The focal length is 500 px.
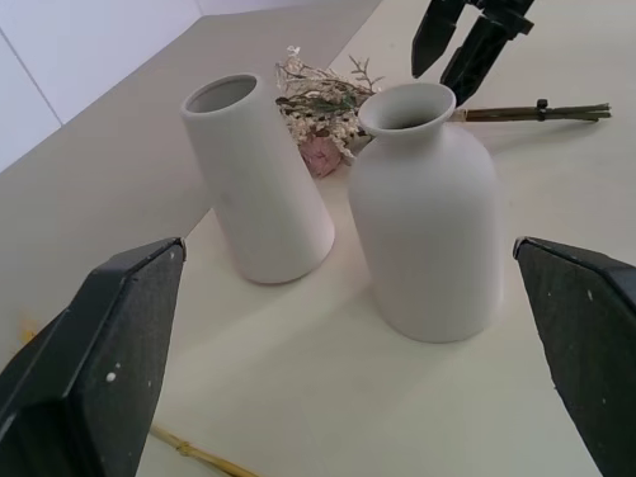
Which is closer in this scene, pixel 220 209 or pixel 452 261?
pixel 452 261

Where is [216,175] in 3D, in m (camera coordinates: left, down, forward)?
(0.065, -0.040, 0.316)

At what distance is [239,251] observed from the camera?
1.170ft

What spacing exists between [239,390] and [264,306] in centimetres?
6.6

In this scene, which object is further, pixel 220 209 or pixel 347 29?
pixel 347 29

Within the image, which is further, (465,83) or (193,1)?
(193,1)

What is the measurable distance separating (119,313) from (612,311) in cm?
7.1

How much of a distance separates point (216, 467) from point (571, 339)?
240 mm

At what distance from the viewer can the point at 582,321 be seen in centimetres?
8.3

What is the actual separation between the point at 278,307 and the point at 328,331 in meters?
0.04

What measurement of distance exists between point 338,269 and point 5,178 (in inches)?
21.83

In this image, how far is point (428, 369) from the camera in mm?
289

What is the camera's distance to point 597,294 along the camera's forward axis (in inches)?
3.10

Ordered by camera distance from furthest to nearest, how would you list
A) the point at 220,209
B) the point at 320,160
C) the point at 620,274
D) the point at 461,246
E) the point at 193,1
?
the point at 193,1 > the point at 320,160 > the point at 220,209 > the point at 461,246 > the point at 620,274

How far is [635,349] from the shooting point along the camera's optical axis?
0.07 m

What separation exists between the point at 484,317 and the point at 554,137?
19.5 centimetres

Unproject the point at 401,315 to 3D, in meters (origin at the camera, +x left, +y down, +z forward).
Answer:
(-0.047, 0.044, 0.291)

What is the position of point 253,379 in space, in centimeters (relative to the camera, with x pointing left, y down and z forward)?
(4.1, 8.9, 31.6)

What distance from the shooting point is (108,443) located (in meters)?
0.07

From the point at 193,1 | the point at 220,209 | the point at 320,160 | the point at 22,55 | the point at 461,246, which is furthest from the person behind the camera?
the point at 193,1

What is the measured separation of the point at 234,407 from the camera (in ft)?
1.00

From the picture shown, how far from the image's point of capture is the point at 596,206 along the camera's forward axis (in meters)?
0.34

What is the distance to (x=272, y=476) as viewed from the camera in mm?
268
